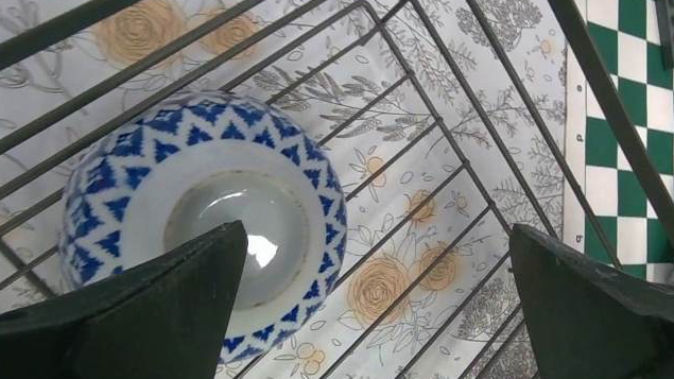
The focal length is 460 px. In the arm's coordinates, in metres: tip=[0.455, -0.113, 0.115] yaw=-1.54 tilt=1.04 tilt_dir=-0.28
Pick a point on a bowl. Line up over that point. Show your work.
Bowl: pixel (213, 161)
Where the gripper would land: (334, 231)
Error right in the image ~ -0.047 m
Error up in the image ~ 0.023 m
Image right, in the arm's axes = (cos(yaw), sin(yaw)) = (cos(-1.54), sin(-1.54)) = (0.031, -1.000)
Image up, in the arm's axes = (-sin(yaw), cos(yaw)) = (1.000, 0.031)
Move = error right * image right + error up * image up = -0.047 * (0.031, -1.000) + 0.023 * (1.000, 0.031) = (0.022, 0.048) m
New position = tip + move = (0.455, -0.113) + (0.022, 0.048) = (0.477, -0.065) m
Distance to move = sqrt(0.022**2 + 0.048**2) = 0.053 m
Lined up to begin with (within 0.02 m)? 0.053 >= 0.02, so no
